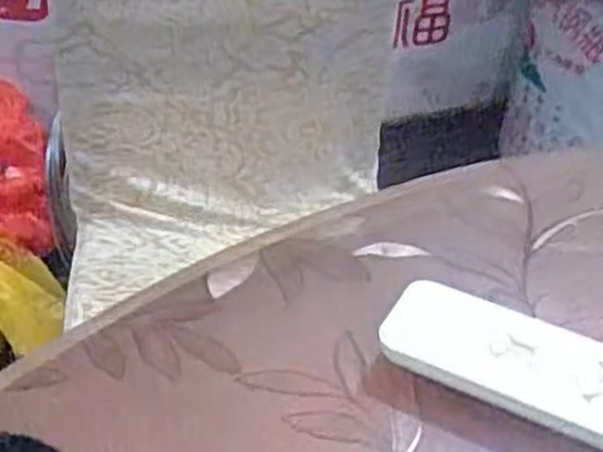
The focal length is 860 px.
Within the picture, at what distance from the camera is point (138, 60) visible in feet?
3.104

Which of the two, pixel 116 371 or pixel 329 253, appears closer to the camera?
pixel 116 371

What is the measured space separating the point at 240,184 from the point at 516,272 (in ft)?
2.084

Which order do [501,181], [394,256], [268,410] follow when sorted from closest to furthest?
1. [268,410]
2. [394,256]
3. [501,181]

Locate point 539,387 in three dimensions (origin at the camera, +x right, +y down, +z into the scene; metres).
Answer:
(0.093, 0.063, 0.355)

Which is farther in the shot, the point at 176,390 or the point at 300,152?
the point at 300,152

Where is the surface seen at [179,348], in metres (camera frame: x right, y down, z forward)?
(-0.053, 0.053, 0.378)

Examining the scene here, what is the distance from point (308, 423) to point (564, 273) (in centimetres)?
16.4

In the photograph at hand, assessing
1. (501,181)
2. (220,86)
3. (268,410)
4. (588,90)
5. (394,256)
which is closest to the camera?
(268,410)

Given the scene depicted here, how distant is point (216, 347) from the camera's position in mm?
380

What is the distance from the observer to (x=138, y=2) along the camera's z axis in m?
0.894

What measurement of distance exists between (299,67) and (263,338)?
0.645 m

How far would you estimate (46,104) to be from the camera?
4.408ft

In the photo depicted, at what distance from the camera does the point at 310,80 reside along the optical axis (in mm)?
997

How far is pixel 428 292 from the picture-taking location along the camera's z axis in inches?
15.56

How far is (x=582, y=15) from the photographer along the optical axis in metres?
1.346

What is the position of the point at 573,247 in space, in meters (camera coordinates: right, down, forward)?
(0.138, 0.010, 0.459)

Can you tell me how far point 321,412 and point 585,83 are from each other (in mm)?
1191

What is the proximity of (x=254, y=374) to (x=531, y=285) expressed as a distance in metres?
0.148

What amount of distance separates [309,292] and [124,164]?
0.632m

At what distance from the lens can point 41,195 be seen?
4.227ft

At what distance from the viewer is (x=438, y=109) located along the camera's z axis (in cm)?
167.2

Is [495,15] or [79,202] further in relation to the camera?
[495,15]
